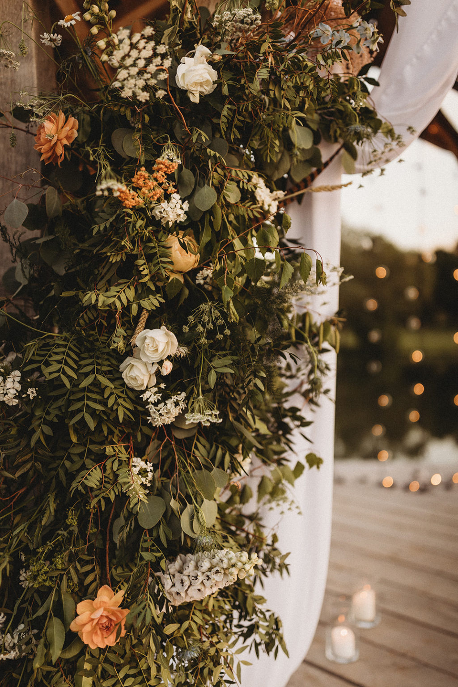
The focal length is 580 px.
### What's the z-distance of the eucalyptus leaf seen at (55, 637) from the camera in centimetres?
Maybe 67.7 cm.

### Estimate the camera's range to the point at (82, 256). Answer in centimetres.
76.6 cm, roughly.

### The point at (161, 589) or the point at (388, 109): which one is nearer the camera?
The point at (161, 589), by the look of it.

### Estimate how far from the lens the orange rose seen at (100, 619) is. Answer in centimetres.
That's 68.1 cm.

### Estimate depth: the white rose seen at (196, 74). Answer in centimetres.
The camera is 67.6 cm from the white rose seen at (196, 74).

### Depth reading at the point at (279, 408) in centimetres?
Maybe 95.8 cm.

